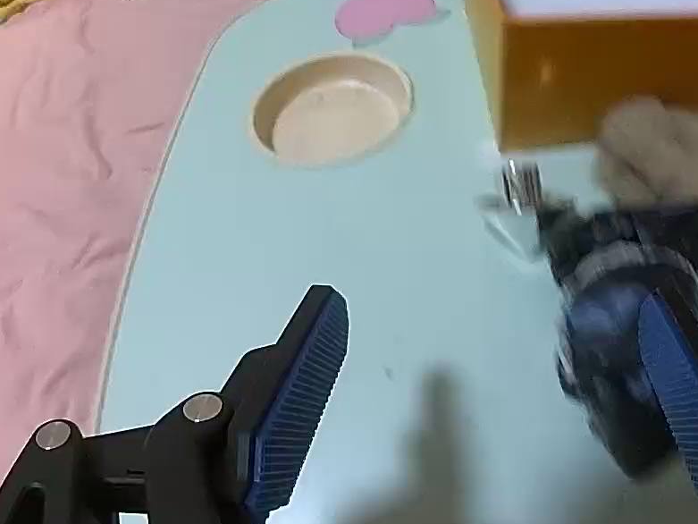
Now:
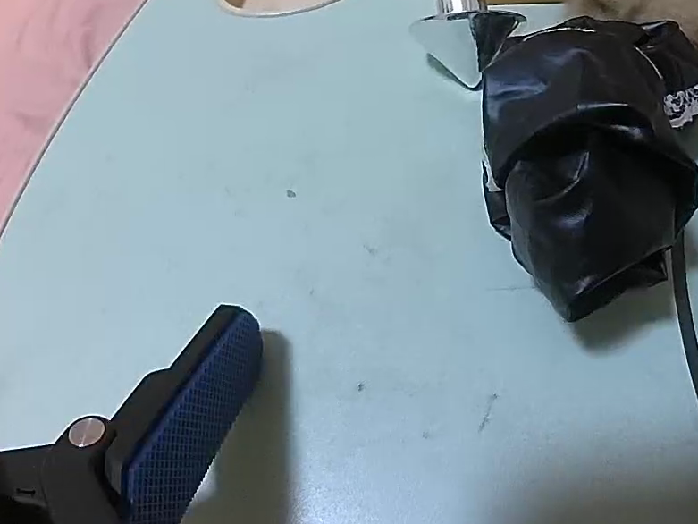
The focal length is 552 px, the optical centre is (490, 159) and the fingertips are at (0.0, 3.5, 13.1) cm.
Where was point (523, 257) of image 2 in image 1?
[600, 439]
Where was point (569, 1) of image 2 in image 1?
[601, 157]
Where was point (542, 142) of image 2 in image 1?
[615, 368]
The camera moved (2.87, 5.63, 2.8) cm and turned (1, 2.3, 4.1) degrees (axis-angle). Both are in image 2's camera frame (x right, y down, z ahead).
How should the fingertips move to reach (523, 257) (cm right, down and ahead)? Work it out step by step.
Match in image 1: (600, 439)
Lens distortion: too large to triangulate
Depth by eye ≈ 11.3 cm
Right of the camera = (x - centre x) * depth / focal length = (523 - 490) * 11.3 / 552 = 0.7 cm
Down from the camera = (y - centre y) * depth / focal length = (257 - 159) * 11.3 / 552 = 2.0 cm
Offset = (right, down, depth) - fingertips = (0.7, 2.0, 11.3) - (0.0, 3.5, 13.1) = (0.7, -1.5, -1.8) cm
Between the fingers? no
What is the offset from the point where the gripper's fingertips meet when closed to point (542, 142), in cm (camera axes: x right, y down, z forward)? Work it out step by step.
Match in image 1: (615, 368)
Lens distortion: too large to triangulate
Depth by eye ≈ 10.8 cm
Right of the camera = (x - centre x) * depth / focal length = (542 - 490) * 10.8 / 552 = 1.0 cm
Down from the camera = (y - centre y) * depth / focal length = (142 - 159) * 10.8 / 552 = -0.3 cm
Offset = (right, down, depth) - fingertips = (1.0, -0.3, 10.8) - (0.0, 3.5, 13.1) = (1.0, -3.8, -2.3) cm
Between the fingers? no
